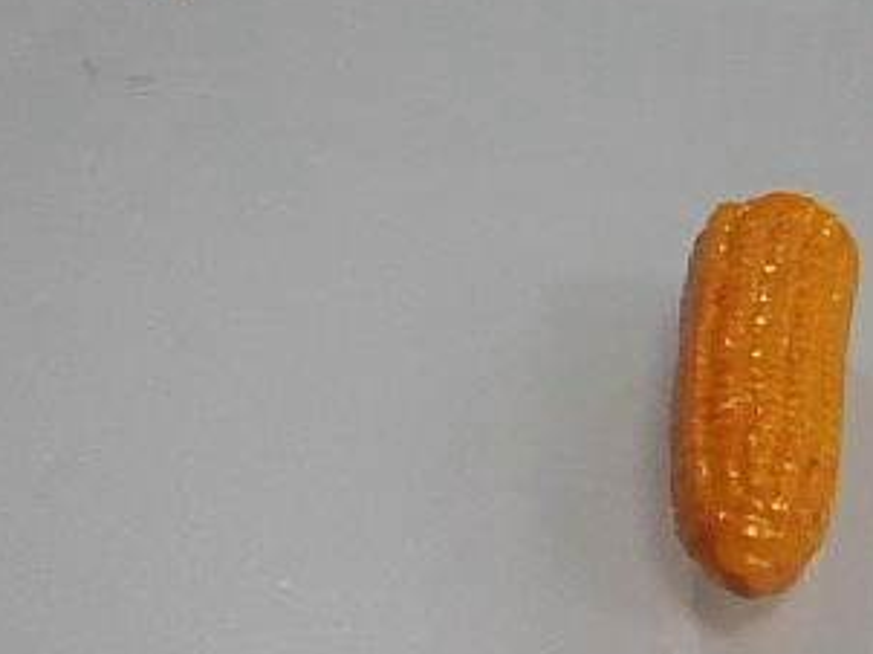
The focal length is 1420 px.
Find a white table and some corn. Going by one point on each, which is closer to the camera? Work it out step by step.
White table: pixel (186, 354), depth ~ 39.0 cm
Corn: pixel (761, 389), depth ~ 33.0 cm
Comparison: 33.0 < 39.0
Closer to the camera: corn
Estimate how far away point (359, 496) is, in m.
0.348
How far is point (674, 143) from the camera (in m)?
0.499
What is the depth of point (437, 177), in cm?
47.2
